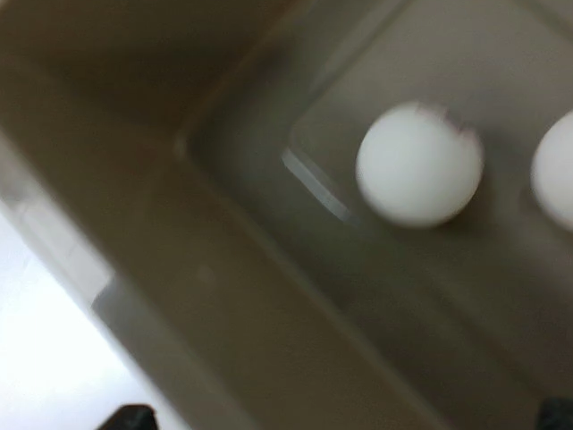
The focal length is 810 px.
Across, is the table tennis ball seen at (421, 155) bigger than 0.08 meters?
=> No
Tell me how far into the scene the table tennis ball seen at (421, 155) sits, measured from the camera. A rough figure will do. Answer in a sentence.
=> Seen from the camera, the table tennis ball seen at (421, 155) lies at a depth of 25 centimeters.
